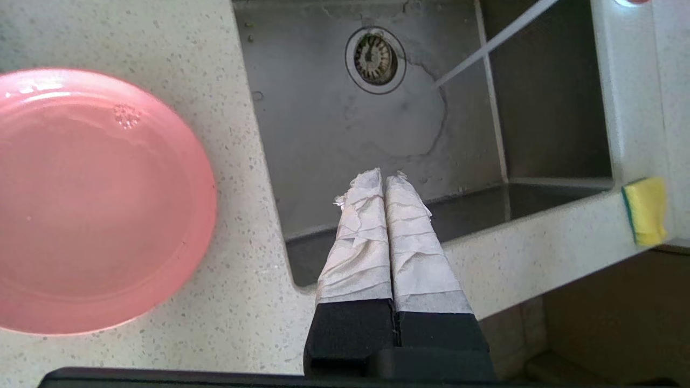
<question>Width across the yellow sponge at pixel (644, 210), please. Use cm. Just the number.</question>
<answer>5.5</answer>
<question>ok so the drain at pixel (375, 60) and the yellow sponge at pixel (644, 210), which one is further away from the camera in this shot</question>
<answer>drain</answer>
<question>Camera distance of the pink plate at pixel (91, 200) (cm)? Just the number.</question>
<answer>28.3</answer>
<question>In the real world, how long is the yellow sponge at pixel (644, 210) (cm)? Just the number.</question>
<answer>9.9</answer>
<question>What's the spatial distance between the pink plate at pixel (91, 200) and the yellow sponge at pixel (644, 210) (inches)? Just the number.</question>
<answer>25.9</answer>
